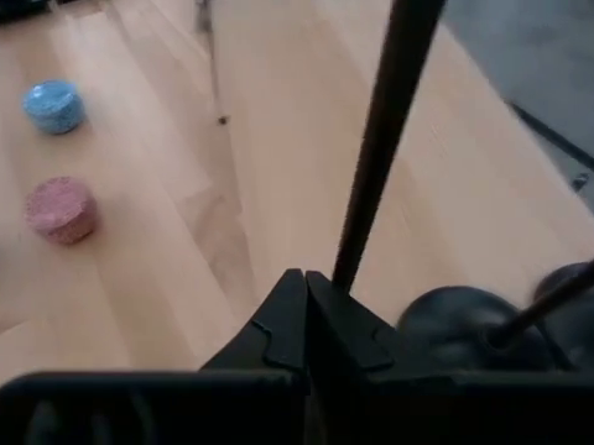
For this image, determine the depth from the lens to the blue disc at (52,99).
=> 18.3 inches from the camera.
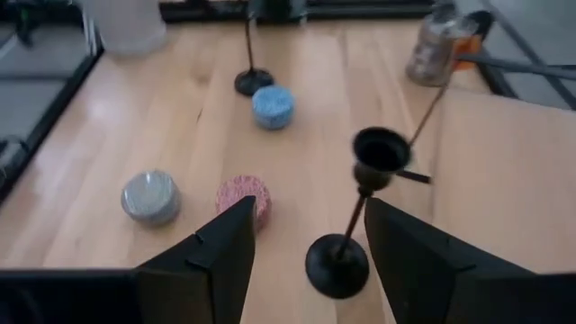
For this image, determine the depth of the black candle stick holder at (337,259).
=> 12.2 inches from the camera.
